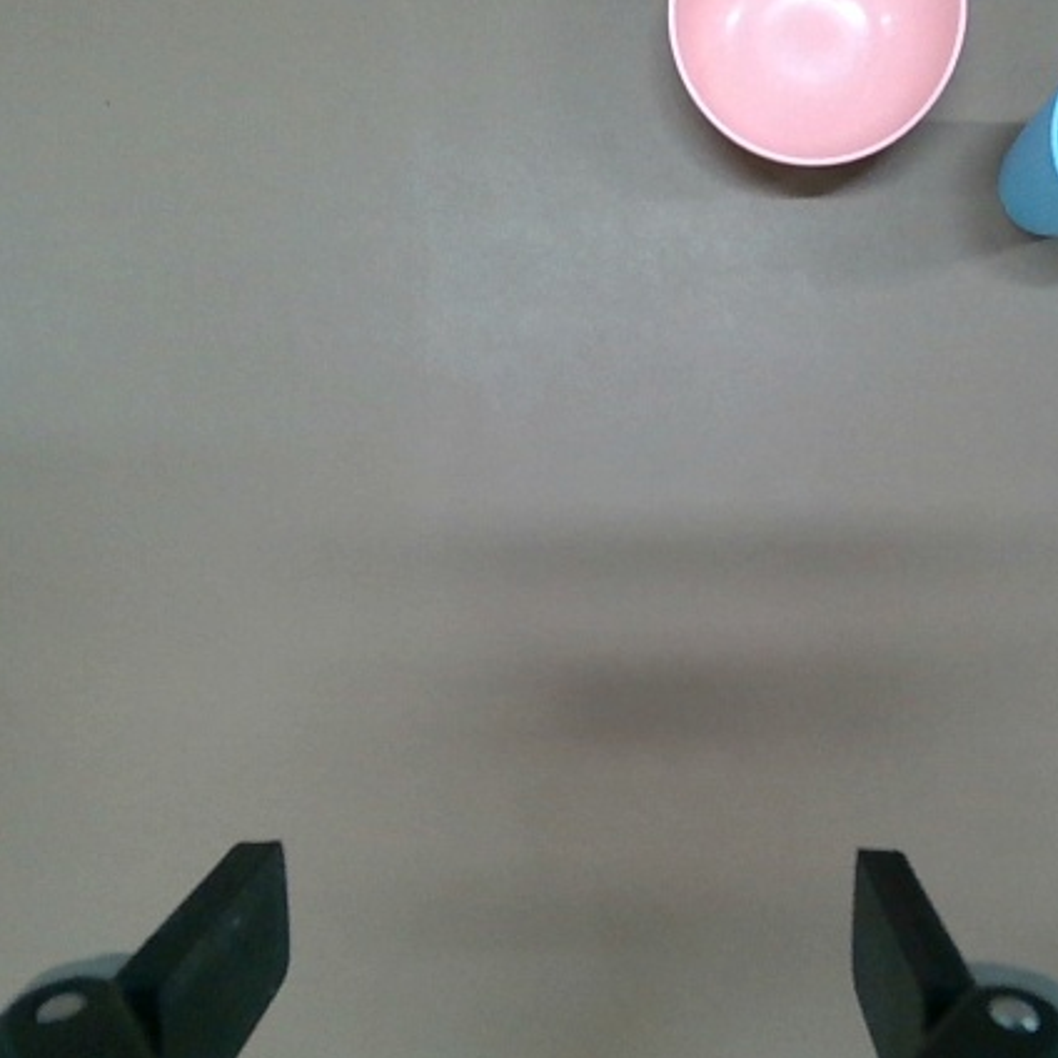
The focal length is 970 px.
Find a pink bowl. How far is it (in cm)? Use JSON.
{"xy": [817, 26], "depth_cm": 47.4}
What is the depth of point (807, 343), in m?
0.51
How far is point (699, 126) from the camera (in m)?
0.49
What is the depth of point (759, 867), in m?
0.55
